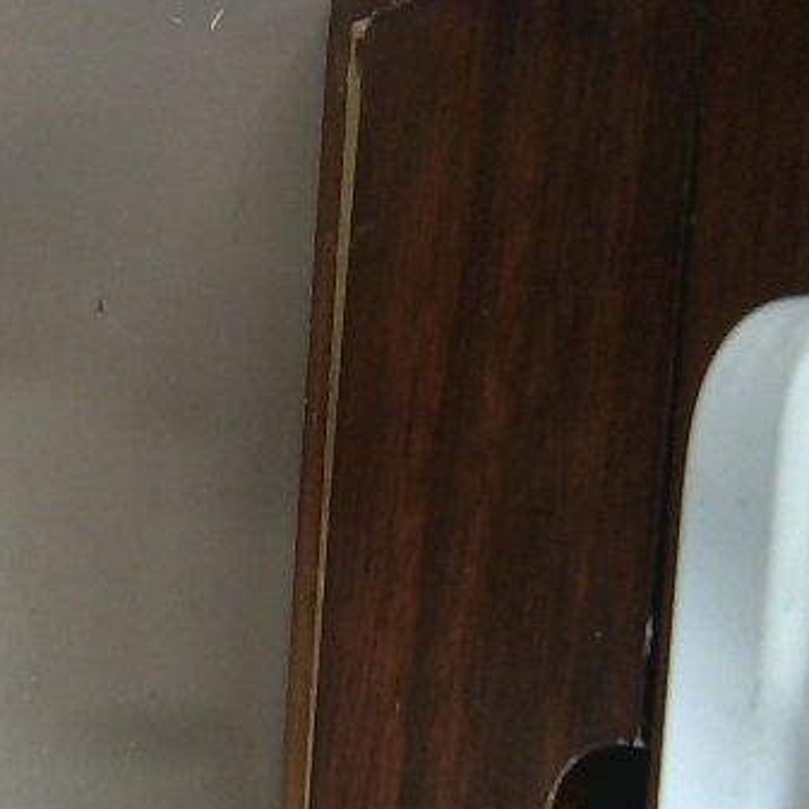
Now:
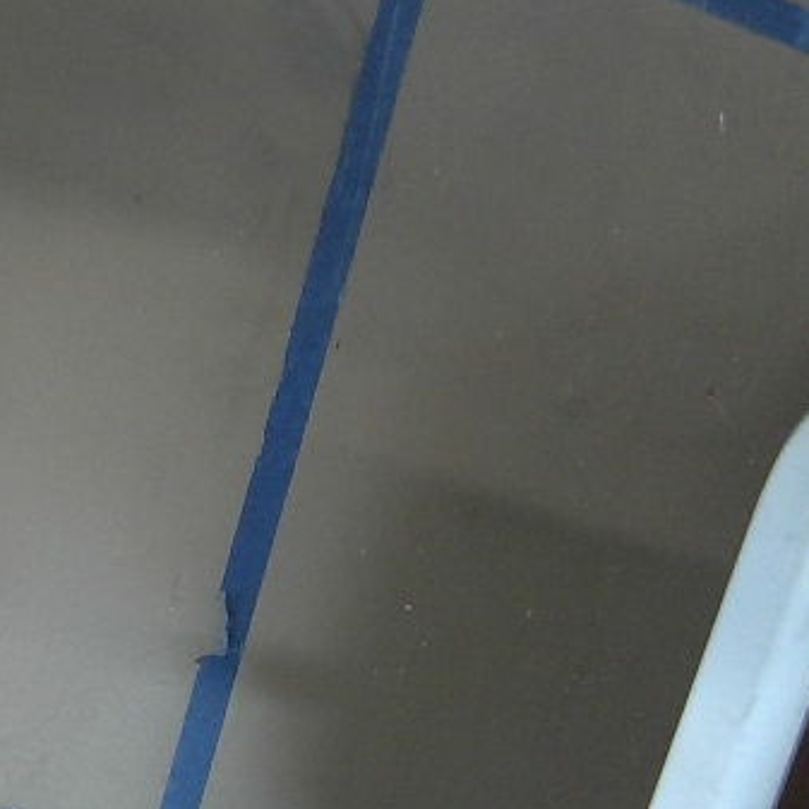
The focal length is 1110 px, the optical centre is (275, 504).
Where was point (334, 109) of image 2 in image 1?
out of view
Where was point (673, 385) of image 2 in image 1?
[49, 307]
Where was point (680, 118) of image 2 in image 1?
out of view
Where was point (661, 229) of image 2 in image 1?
out of view
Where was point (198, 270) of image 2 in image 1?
out of view
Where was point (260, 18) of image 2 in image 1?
out of view
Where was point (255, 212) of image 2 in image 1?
out of view
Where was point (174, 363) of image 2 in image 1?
out of view
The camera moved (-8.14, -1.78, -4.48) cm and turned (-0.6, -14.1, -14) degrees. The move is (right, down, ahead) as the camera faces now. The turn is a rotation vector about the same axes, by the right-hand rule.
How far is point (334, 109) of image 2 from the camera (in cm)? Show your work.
In image 1: out of view, so can't triangulate
Depth ≈ 26.0 cm
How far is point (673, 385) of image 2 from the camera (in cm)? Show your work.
In image 1: (49, 307)
Lens distortion: small
Without the rotation = (49, 307) rotated by (0.6, 14.1, 14) degrees = (377, 283)
Shift in x = 377 - 673 = -296 px
Pixels from centre = 377 - 275 = 102 px
Depth = (focal length × move right - pixels from centre × move ahead) / shift = (1110 × (-8.14) - 102 × (-4.48)) / (-296) = (-9035.4 - (-456.96)) / (-296) = -8578.44 / (-296) = 29.0 cm
